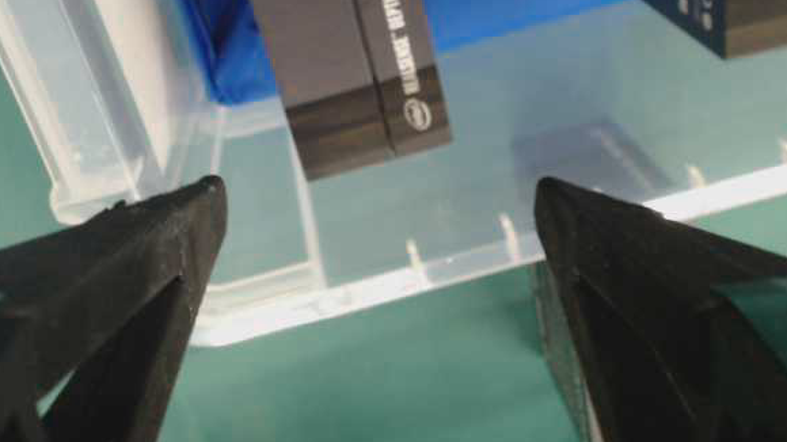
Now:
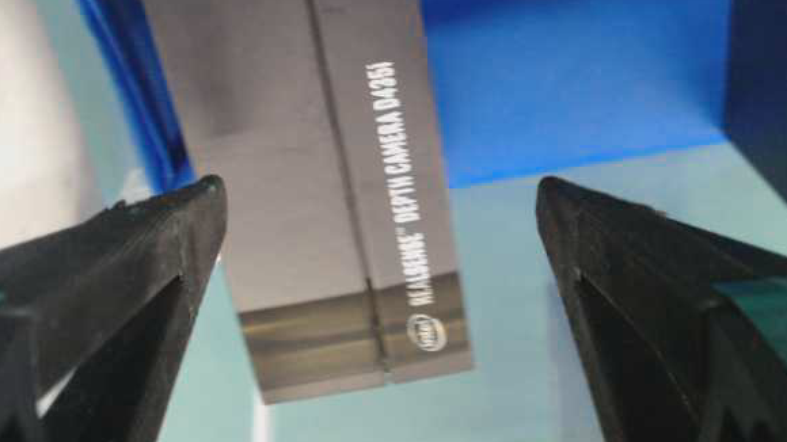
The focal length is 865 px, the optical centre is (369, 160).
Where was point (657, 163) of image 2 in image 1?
[582, 21]
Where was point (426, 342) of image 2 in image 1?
[418, 122]
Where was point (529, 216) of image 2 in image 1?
[490, 75]
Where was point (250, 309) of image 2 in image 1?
[293, 104]
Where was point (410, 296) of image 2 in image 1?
[404, 86]
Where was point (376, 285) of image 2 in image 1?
[380, 79]
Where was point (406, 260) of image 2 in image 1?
[399, 58]
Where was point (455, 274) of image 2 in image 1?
[433, 67]
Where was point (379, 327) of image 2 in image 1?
[384, 113]
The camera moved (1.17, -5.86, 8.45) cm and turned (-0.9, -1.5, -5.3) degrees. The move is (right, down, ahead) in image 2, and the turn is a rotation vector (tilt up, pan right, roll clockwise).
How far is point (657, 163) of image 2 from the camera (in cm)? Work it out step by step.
Match in image 1: (582, 21)
Lens distortion: small
With the camera's turn undone = (582, 21) rotated by (0.9, 1.5, 5.3) degrees = (619, 28)
Shift in y = 28 - 163 = -135 px
Pixels from centre = 28 - 160 = -132 px
Depth = (focal length * move down - pixels from centre * move ahead) / shift = (865 * (-5.86) - (-132) * 8.45) / (-135) = (-5068.9 - (-1115.4)) / (-135) = -3953.5 / (-135) = 29.3 cm
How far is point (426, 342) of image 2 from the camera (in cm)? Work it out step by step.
Match in image 1: (418, 122)
Lens distortion: small
With the camera's turn undone = (418, 122) rotated by (0.9, 1.5, 5.3) degrees = (445, 114)
Shift in y = 114 - 342 = -228 px
Pixels from centre = 114 - 160 = -46 px
Depth = (focal length * move down - pixels from centre * move ahead) / shift = (865 * (-5.86) - (-46) * 8.45) / (-228) = (-5068.9 - (-388.7)) / (-228) = -4680.2 / (-228) = 20.5 cm
